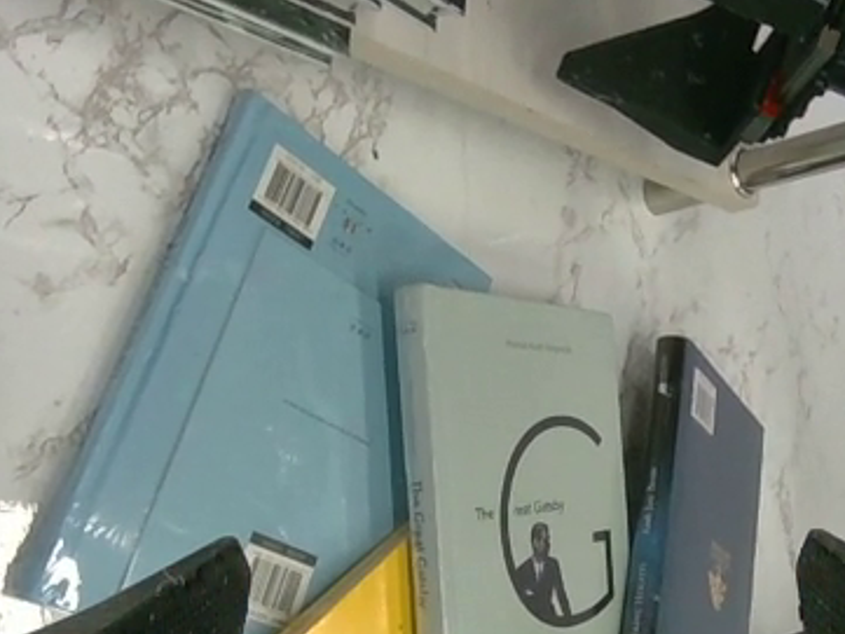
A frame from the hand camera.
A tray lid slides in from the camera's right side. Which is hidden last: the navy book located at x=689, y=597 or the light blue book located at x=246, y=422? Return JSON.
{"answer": "the light blue book"}
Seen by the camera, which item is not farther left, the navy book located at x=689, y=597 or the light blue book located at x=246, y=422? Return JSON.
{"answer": "the navy book"}
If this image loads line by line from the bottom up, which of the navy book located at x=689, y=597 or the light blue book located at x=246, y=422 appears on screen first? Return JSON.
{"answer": "the navy book"}
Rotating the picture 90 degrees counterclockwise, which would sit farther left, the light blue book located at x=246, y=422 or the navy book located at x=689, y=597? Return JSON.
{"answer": "the light blue book"}
